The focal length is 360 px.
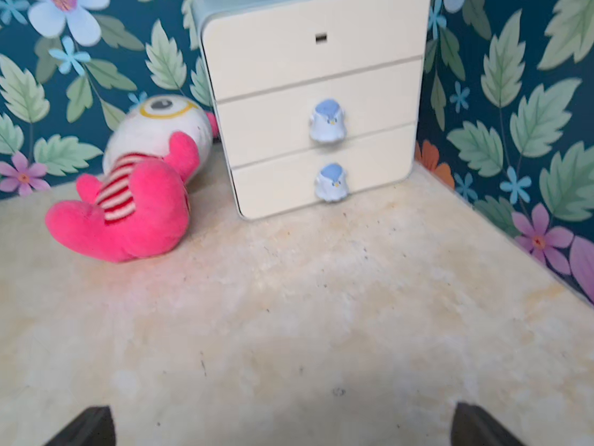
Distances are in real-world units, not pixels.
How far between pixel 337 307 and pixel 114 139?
0.255m

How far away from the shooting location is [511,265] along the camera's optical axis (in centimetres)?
27.5

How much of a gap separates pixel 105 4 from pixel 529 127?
44.1 centimetres

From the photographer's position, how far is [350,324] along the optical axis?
0.802ft

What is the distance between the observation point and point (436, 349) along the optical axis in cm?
22.7

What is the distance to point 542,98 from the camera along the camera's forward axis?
0.299 metres

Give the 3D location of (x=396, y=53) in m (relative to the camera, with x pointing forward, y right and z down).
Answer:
(0.298, 0.079, -0.128)

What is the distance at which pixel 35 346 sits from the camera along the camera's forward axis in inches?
9.84

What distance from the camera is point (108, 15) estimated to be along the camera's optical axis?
1.288 feet

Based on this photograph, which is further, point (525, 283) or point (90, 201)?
point (90, 201)

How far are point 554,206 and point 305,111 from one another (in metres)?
0.212

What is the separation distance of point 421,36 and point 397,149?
0.091 meters

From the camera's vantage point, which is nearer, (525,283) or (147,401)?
(147,401)

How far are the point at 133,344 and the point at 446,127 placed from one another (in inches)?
14.24

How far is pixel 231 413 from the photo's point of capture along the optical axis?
20.5 cm

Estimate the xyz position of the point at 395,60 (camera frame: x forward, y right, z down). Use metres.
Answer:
(0.300, 0.079, -0.124)

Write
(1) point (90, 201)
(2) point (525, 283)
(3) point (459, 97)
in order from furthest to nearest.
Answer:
(3) point (459, 97)
(1) point (90, 201)
(2) point (525, 283)

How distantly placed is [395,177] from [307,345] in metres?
0.197

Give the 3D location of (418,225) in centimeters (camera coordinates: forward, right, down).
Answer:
(31.5, 10.2, 0.2)

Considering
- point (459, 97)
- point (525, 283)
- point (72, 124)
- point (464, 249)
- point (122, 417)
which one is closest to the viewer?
point (122, 417)

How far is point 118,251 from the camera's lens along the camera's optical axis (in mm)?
292

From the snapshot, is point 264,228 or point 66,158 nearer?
point 264,228

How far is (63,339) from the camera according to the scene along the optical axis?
253 millimetres
